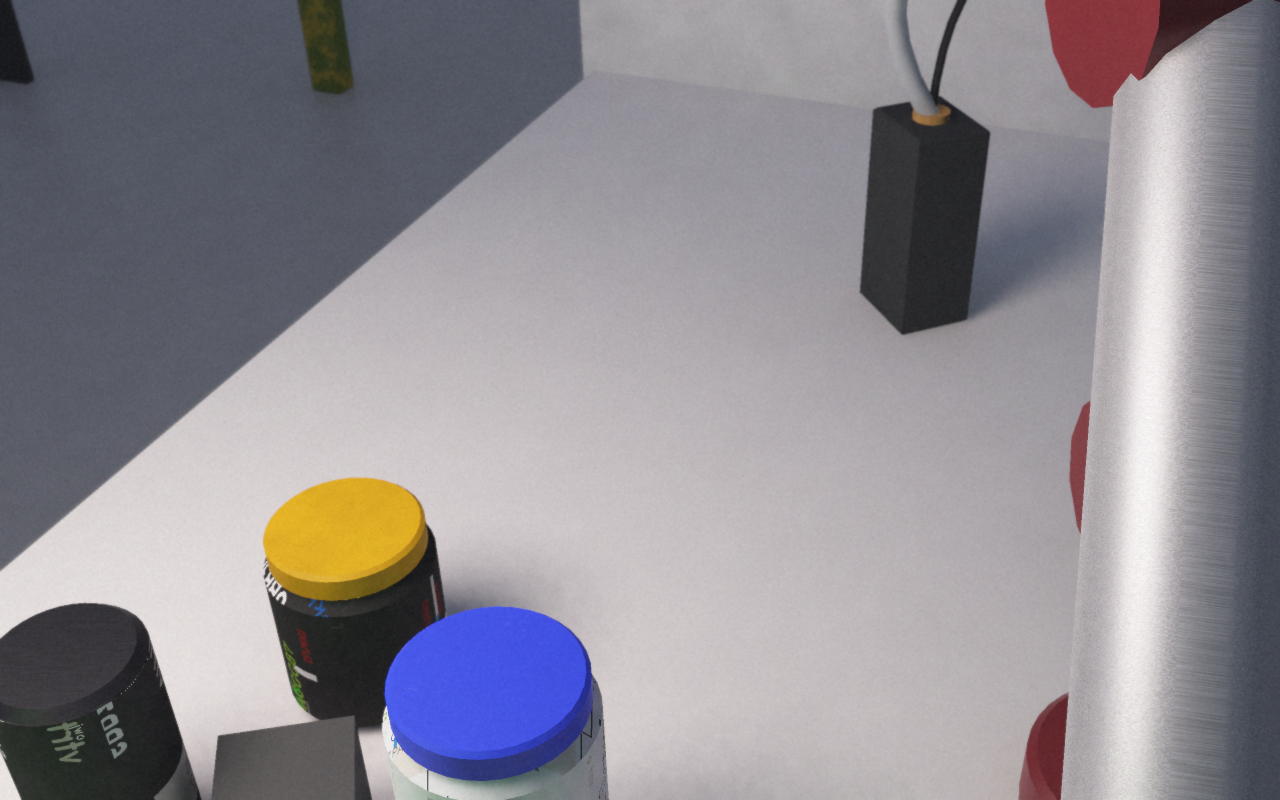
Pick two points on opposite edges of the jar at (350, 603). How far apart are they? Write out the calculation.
Real size ≈ 7.8 cm
Edge pixels: (275, 622), (441, 581)
Apparent size = √((441 − 275)² + (622 − 581)²) = 171 px
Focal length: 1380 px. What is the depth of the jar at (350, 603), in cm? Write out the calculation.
Distance = focal length × real size ÷ apparent size = 1380 × 7.8 ÷ 171 = 62.9 cm
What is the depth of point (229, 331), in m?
2.560
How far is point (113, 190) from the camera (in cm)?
306.1
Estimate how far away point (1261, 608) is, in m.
0.391
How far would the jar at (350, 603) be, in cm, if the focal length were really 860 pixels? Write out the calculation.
Distance = focal length × real size ÷ apparent size = 860 × 7.8 ÷ 171 = 39.2 cm
